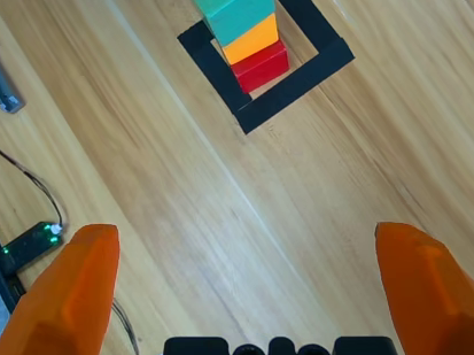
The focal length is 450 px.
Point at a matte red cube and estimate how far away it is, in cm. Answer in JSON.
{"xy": [267, 63], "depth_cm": 32.2}
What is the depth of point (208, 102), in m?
0.36
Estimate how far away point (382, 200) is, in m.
0.34
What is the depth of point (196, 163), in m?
0.36
